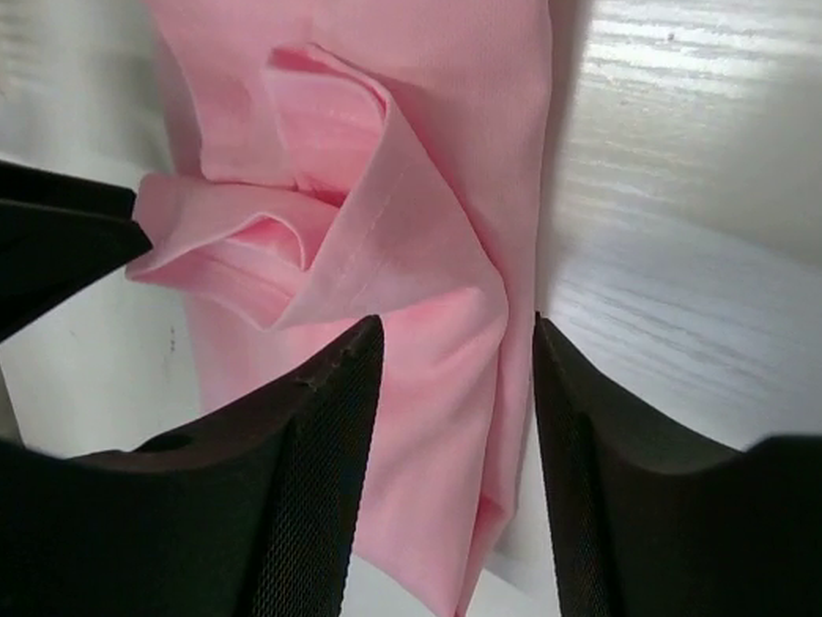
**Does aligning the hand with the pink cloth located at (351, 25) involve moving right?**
No.

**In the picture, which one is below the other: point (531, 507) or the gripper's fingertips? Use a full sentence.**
In the picture, point (531, 507) is below the gripper's fingertips.

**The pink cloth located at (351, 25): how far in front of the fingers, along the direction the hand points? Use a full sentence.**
The pink cloth located at (351, 25) lies ahead of the gripper tips, along the gripper axis, by 8.7 cm.

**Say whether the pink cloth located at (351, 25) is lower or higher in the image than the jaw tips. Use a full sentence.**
The pink cloth located at (351, 25) is higher in the image.

